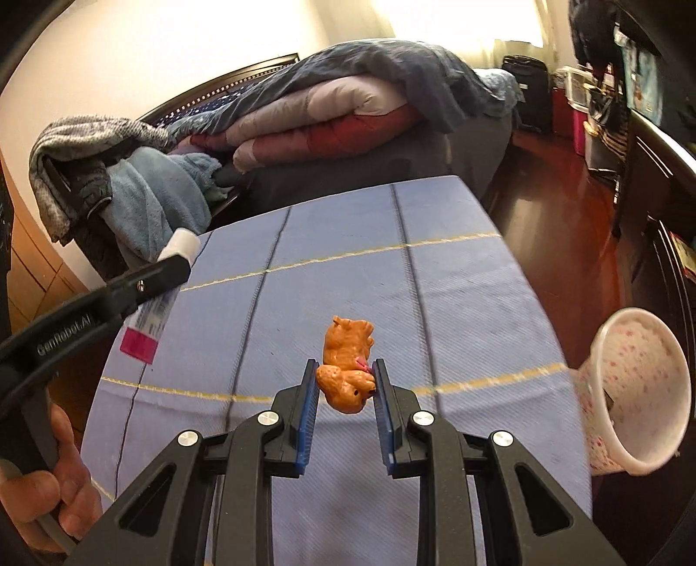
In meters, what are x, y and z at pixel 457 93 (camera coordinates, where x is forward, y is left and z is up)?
(0.441, -0.266, 0.480)

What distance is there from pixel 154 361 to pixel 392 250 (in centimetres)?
31.0

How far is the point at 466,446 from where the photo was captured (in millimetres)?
64

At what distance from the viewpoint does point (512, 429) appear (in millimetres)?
130

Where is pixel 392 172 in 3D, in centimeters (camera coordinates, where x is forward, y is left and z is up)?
(43.7, -8.8, 22.9)

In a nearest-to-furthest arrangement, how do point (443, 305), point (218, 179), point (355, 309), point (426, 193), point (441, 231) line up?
1. point (443, 305)
2. point (355, 309)
3. point (441, 231)
4. point (426, 193)
5. point (218, 179)

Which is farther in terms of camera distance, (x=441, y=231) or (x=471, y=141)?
(x=471, y=141)

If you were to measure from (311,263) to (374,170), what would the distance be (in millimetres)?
274

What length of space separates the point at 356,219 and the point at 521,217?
3.408 ft

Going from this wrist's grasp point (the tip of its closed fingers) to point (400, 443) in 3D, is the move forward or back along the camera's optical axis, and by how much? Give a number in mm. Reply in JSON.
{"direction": "back", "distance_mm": 62}

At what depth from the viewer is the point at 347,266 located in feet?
0.89

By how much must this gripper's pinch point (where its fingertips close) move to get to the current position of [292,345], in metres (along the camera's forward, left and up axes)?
(0.094, 0.045, -0.003)

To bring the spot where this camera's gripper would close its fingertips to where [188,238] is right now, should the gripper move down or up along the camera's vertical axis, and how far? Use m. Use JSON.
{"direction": "up", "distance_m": 0.073}

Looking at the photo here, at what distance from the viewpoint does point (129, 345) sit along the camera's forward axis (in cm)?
11.0

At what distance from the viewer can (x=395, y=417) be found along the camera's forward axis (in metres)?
0.07

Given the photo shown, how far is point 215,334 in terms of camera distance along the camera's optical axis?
26.0 centimetres

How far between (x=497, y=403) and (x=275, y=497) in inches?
6.40

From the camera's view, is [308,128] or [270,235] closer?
[270,235]

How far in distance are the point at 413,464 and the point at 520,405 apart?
12.7cm

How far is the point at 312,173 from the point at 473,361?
1.708 ft

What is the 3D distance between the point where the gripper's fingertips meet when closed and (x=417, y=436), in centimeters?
6.3

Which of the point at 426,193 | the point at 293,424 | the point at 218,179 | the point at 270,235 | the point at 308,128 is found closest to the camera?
the point at 293,424

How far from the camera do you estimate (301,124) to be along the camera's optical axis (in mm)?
478

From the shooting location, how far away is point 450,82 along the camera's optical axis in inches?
14.93

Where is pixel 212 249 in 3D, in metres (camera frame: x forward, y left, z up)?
(0.394, 0.215, 0.082)

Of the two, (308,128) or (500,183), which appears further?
(500,183)

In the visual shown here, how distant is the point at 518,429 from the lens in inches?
5.06
